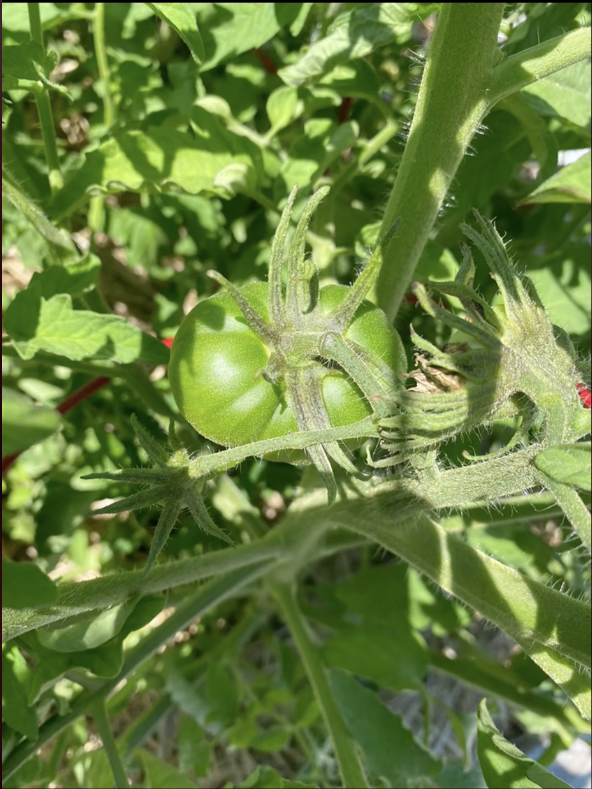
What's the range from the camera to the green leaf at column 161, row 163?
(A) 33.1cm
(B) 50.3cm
(A)
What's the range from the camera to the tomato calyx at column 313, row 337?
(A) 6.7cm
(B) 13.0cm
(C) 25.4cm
(C)
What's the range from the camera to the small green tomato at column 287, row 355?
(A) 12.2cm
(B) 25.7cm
(B)
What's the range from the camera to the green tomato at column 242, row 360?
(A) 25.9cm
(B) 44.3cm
(A)
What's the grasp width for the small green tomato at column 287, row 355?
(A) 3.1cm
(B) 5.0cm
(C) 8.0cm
(B)
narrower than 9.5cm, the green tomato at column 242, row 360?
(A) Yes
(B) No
(A)
